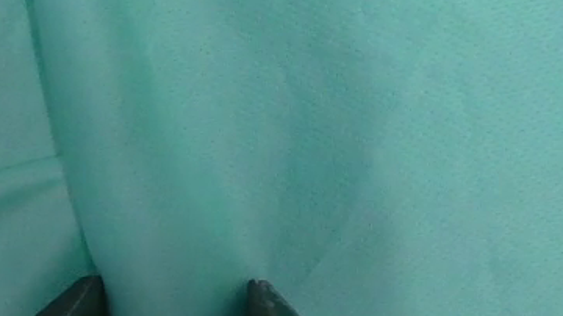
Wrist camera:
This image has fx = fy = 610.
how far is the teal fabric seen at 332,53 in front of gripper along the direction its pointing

Close to 0.04 m.

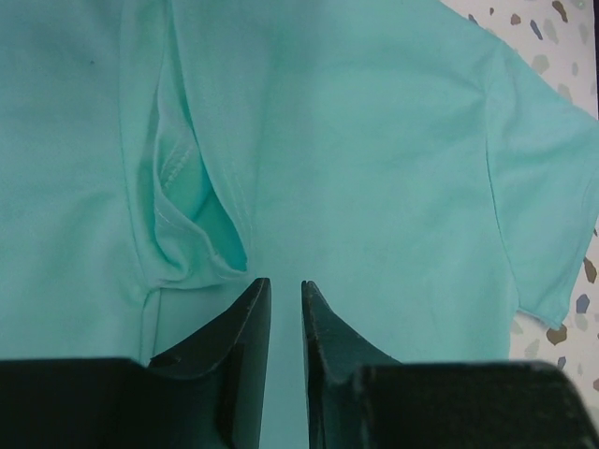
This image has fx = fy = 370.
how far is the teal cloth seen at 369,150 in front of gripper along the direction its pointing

Close to 0.10 m.

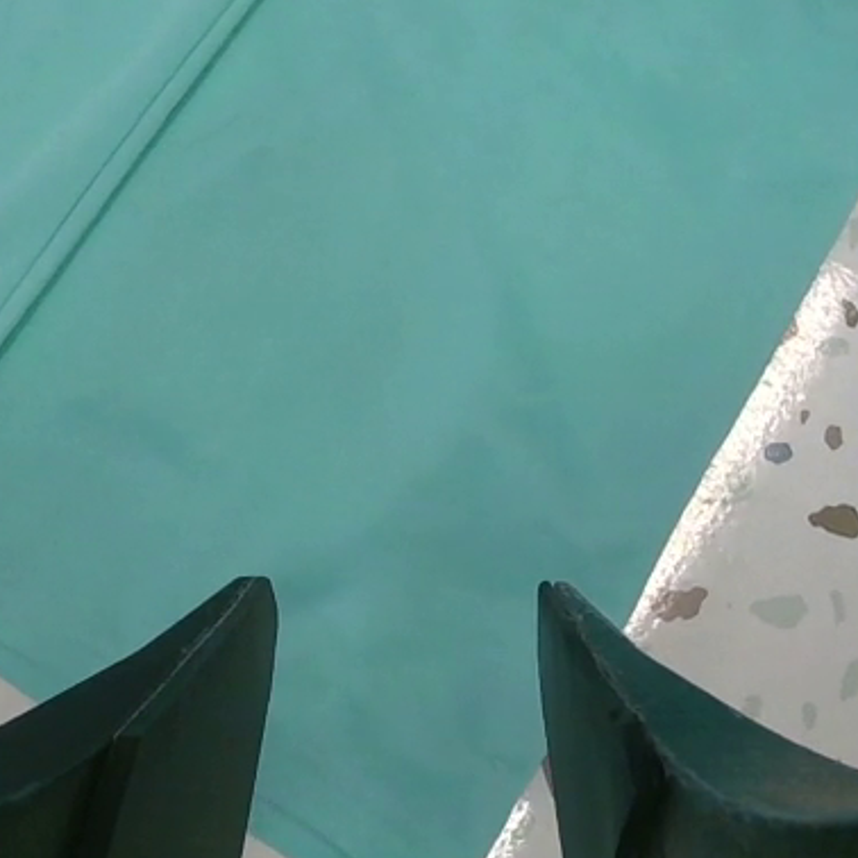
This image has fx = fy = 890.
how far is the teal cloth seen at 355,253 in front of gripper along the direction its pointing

Close to 0.17 m.

